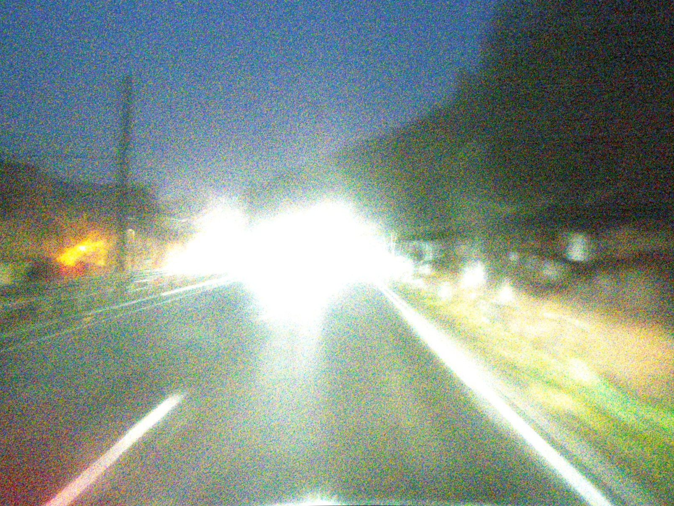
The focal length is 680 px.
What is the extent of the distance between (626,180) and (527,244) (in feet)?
24.6

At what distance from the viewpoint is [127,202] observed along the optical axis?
108 ft

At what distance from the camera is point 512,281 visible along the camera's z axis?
38.6ft

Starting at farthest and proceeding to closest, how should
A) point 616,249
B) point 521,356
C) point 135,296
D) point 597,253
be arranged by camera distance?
point 135,296, point 521,356, point 597,253, point 616,249

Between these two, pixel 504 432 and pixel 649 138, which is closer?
pixel 504 432

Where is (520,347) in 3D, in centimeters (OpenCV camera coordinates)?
(271, 133, 997)

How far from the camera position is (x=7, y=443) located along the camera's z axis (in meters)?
5.26

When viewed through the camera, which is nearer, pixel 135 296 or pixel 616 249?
pixel 616 249

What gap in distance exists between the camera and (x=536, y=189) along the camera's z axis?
87.7 feet

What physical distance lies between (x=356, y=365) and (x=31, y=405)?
423 cm

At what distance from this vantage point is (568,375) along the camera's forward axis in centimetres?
777

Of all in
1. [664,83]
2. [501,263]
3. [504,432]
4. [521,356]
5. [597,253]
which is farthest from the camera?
[664,83]

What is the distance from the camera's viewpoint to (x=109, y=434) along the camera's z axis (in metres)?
5.77

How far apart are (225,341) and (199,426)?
5234 mm

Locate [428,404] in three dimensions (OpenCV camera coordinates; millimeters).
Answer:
(928, 1460, 6850)

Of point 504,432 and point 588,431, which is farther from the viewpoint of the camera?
point 504,432

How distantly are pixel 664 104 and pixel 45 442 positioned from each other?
1461 cm

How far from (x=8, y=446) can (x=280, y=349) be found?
5459 millimetres

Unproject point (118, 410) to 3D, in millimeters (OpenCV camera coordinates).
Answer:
(-2029, 1391, 6409)

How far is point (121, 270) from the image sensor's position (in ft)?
108

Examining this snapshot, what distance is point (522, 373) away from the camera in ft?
27.1

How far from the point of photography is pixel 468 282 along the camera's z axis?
1598 cm

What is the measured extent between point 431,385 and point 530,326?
2975 millimetres
